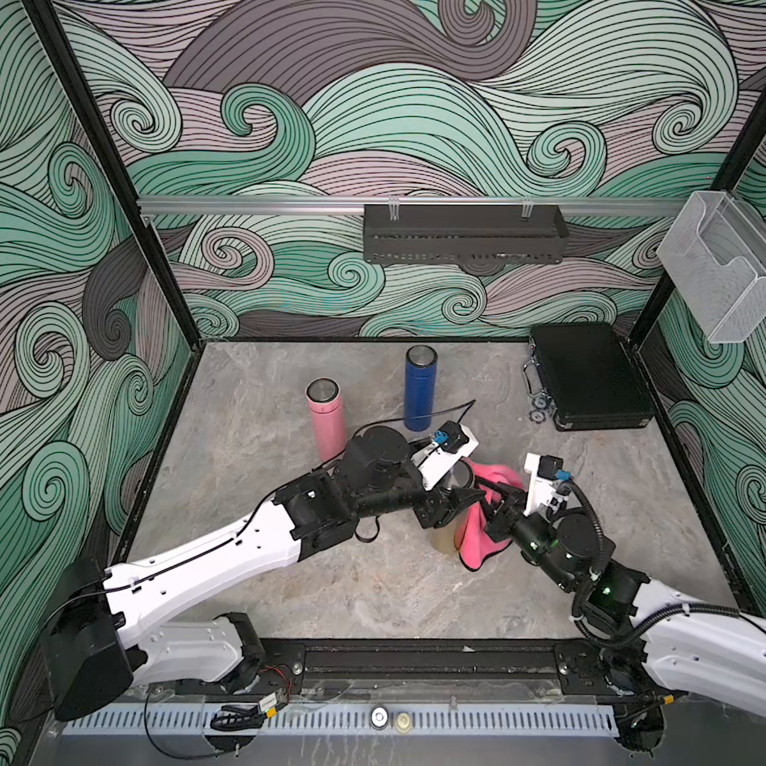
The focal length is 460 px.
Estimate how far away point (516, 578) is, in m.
0.848
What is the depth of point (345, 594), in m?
0.827
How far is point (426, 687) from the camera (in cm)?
73.5
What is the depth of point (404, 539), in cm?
89.7
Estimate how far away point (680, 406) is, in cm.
109.9
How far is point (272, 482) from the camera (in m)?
0.976
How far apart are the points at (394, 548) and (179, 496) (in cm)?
45.4
